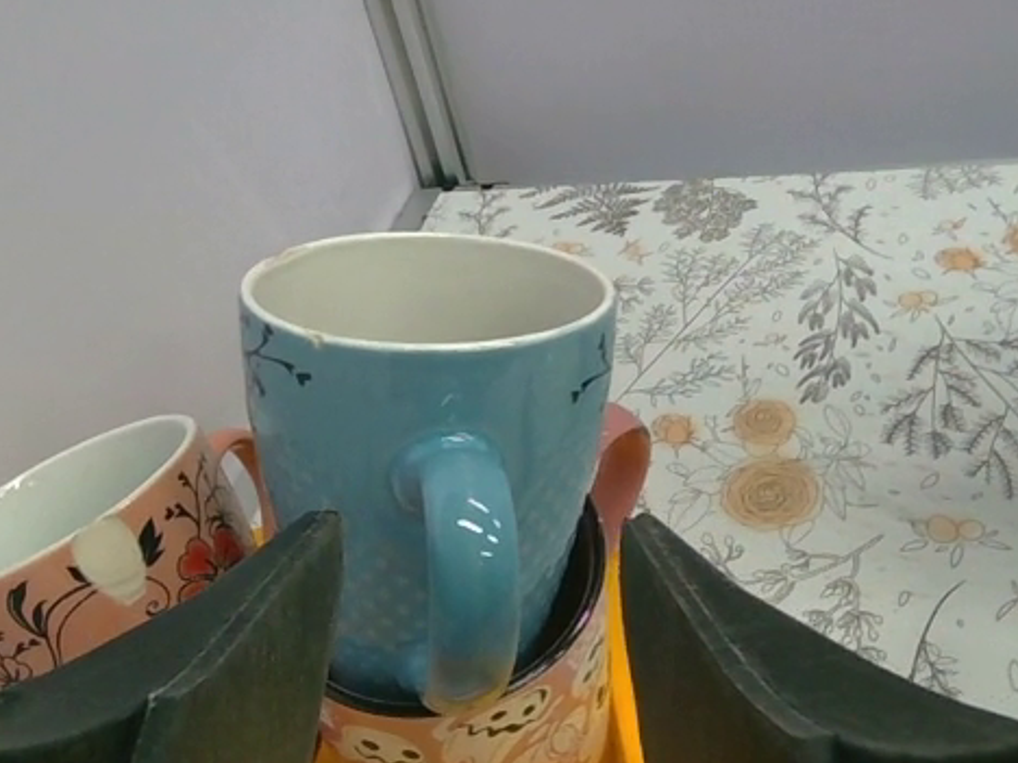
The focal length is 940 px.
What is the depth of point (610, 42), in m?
0.599
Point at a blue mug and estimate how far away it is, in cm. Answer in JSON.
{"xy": [442, 448], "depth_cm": 16.7}
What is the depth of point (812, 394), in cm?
42.0
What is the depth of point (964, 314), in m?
0.435
